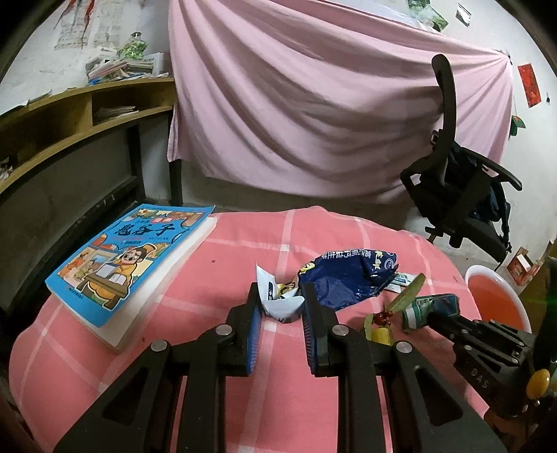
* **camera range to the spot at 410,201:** 100.3cm
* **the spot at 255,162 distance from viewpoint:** 88.6cm
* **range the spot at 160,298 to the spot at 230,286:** 6.5cm
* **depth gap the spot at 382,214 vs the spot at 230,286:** 89.5cm
